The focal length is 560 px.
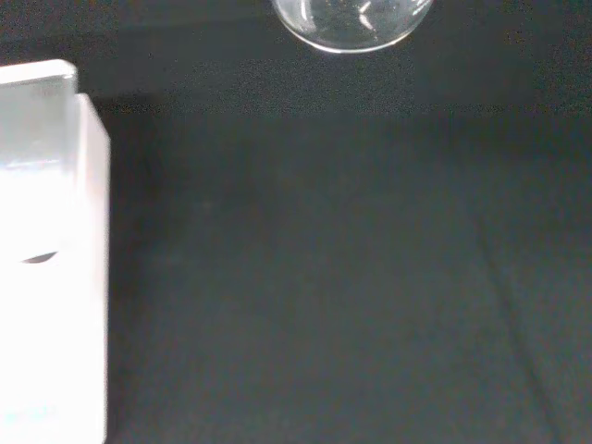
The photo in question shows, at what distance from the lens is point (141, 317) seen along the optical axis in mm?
328

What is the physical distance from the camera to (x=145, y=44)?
0.454m

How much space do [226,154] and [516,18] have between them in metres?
0.266

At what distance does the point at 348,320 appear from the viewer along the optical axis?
0.324 m

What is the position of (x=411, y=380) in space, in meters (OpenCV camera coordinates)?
(0.061, 0.085, 0.306)

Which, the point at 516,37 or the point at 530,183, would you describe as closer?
the point at 530,183

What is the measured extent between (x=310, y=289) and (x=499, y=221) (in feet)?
0.422

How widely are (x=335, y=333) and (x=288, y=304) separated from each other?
0.106 feet

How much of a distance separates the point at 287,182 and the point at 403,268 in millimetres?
97

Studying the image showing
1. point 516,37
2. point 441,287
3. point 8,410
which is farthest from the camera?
point 516,37

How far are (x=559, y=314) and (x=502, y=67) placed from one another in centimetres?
20.1

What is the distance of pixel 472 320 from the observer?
32.3cm

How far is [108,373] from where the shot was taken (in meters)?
0.314

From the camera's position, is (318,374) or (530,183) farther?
(530,183)

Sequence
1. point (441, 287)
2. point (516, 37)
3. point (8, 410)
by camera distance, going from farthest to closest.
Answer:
point (516, 37), point (441, 287), point (8, 410)

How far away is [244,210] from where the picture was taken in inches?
14.39

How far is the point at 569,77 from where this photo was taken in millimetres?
425

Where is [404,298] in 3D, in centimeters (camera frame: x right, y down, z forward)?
(6.2, 4.4, 33.1)

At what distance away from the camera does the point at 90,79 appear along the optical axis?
0.433 meters

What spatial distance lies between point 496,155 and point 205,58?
23.0 cm

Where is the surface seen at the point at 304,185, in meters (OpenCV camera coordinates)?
(0.004, -0.025, 0.376)

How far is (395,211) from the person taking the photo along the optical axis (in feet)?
1.190
